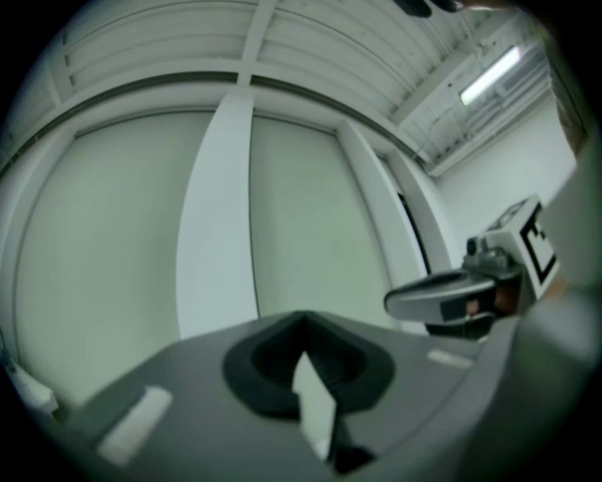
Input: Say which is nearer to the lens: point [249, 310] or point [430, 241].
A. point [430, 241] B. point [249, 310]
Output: B. point [249, 310]
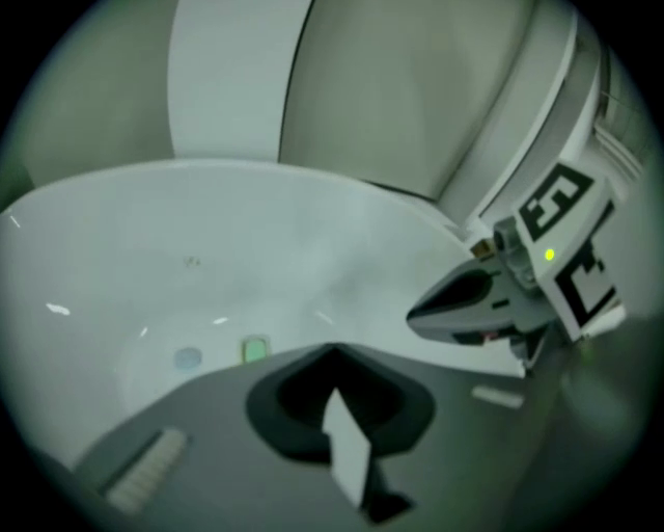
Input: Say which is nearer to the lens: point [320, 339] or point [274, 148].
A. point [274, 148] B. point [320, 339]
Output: A. point [274, 148]
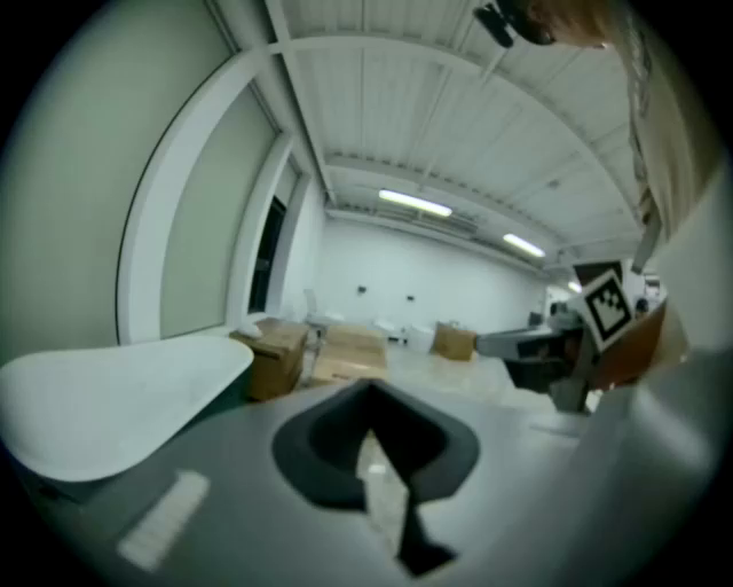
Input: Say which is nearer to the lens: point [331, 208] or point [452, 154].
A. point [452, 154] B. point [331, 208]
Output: A. point [452, 154]
